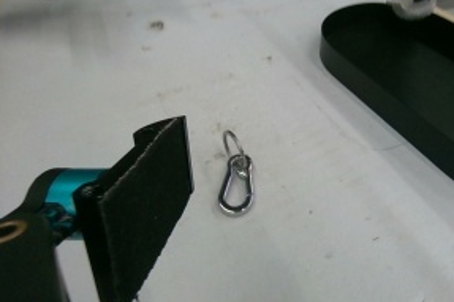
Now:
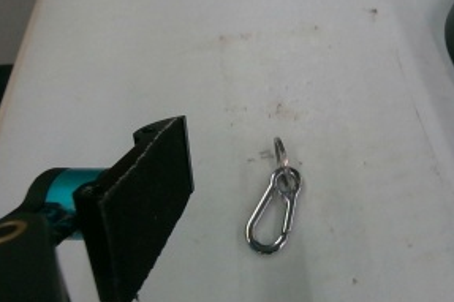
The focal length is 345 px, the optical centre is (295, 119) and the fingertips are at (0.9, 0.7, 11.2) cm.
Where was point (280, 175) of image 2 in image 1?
[233, 161]
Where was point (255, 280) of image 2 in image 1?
[236, 235]
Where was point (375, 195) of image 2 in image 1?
[307, 158]
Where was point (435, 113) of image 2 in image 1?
[331, 104]
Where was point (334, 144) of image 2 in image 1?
[267, 137]
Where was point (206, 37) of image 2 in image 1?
[146, 96]
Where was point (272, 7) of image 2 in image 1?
[193, 69]
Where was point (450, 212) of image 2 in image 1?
[360, 154]
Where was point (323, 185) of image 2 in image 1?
[267, 162]
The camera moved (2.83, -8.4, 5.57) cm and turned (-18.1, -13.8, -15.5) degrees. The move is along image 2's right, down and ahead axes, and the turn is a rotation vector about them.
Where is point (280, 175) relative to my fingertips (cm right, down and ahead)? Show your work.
Match in image 1: (233, 161)
Lens distortion: small
With the camera's turn undone = (233, 161) rotated by (18.1, 13.8, 15.5) degrees = (322, 45)
Shift in y = 45 - 175 = -130 px
Pixels from centre = 45 - 119 = -74 px
Depth = (focal length × move down - pixels from centre × move ahead) / shift = (345 × (-8.4) - (-74) × 5.57) / (-130) = (-2898 - (-412.18)) / (-130) = -2485.82 / (-130) = 19.1 cm
Right of the camera = (x - centre x) × depth / focal length = (280 - 295) × 19.1 / 345 = -0.8 cm
Down from the camera = (y - centre y) × depth / focal length = (175 - 119) × 19.1 / 345 = 3.1 cm
From the fingertips = (right, down, depth) - fingertips = (-0.8, 3.1, 19.1) - (0.9, 0.7, 11.2) = (-1.7, 2.4, 7.9) cm
Is that point where the fingertips would close? no
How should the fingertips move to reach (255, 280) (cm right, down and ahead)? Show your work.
Match in image 1: (236, 235)
Lens distortion: small
With the camera's turn undone = (236, 235) rotated by (18.1, 13.8, 15.5) degrees = (307, 114)
Shift in y = 114 - 280 = -166 px
Pixels from centre = 114 - 119 = -5 px
Depth = (focal length × move down - pixels from centre × move ahead) / shift = (345 × (-8.4) - (-5) × 5.57) / (-166) = (-2898 - (-27.85)) / (-166) = -2870.15 / (-166) = 17.3 cm
Right of the camera = (x - centre x) × depth / focal length = (255 - 295) × 17.3 / 345 = -2.0 cm
Down from the camera = (y - centre y) × depth / focal length = (280 - 119) × 17.3 / 345 = 8.1 cm
From the fingertips = (right, down, depth) - fingertips = (-2.0, 8.1, 17.3) - (0.9, 0.7, 11.2) = (-2.9, 7.4, 6.1) cm
Is that point where the fingertips would close? no
